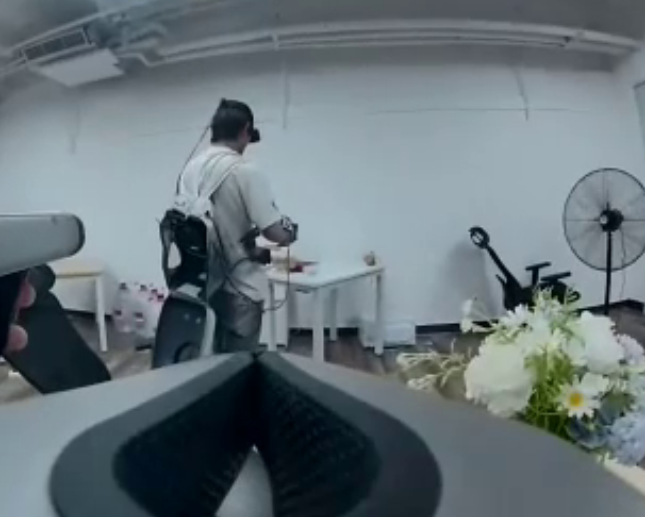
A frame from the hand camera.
Question: camera to the point at [222, 7] distance pls
[A] 1.5 m
[B] 2.6 m
Answer: B

Question: Estimate the true distance between the point at [150, 362] and the point at [388, 341].
[A] 0.2 m
[B] 0.4 m
[C] 2.1 m
[D] 1.0 m
Answer: C

Question: Can you estimate how far the point at [460, 58] is from the point at [122, 362]?
[A] 3.0 m
[B] 2.1 m
[C] 6.3 m
[D] 4.3 m
Answer: D

Question: Give me the depth of the point at [150, 362].
[A] 2.5 m
[B] 4.2 m
Answer: A

Question: The point at [460, 58]: more than 7 m from the lens or not?
[A] Yes
[B] No
Answer: B

Question: Distance of the point at [288, 213] from the lens?
[A] 3.1 m
[B] 1.1 m
[C] 2.2 m
[D] 1.5 m
Answer: A

Question: Which object has the greater depth, the point at [122, 362] or the point at [158, 103]?
[A] the point at [122, 362]
[B] the point at [158, 103]
Answer: B

Question: Depth to the point at [388, 341], please.
[A] 4.5 m
[B] 2.8 m
Answer: B

